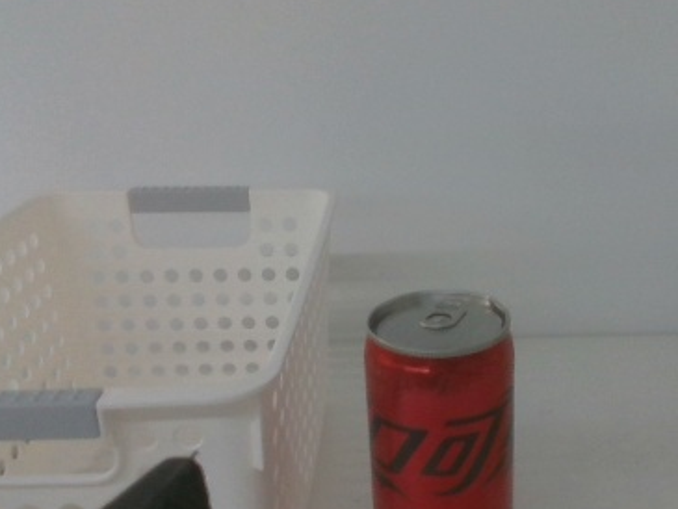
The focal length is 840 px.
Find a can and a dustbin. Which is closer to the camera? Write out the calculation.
Can: pixel (439, 454), depth ≈ 29.2 cm
Dustbin: pixel (67, 333), depth ≈ 51.4 cm
Compare the depths: 29.2 < 51.4
Closer to the camera: can
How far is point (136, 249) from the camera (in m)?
0.513
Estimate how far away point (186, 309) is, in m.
0.529
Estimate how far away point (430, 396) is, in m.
0.281
